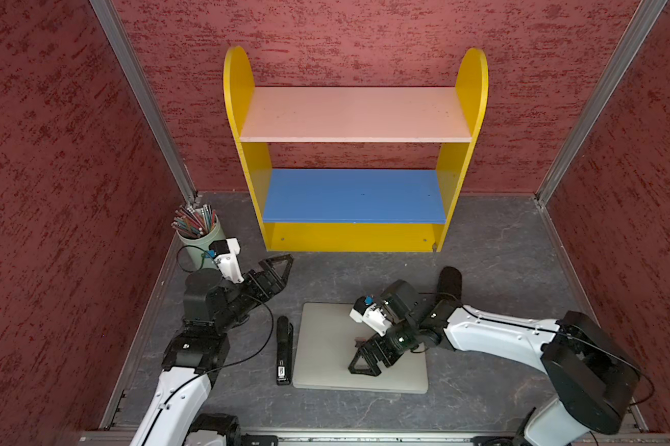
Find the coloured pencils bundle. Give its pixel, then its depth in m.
(195, 221), 0.985 m
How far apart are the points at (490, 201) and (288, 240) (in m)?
0.675
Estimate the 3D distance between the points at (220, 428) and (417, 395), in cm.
42.5
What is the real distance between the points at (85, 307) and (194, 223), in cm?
30.8
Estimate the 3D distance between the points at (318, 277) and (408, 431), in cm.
44.1
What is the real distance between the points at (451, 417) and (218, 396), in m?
0.522
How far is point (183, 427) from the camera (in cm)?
49.6
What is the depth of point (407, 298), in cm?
70.4
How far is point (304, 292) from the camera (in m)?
1.005
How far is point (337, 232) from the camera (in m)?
1.123
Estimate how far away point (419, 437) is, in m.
0.791
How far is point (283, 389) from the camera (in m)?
0.839
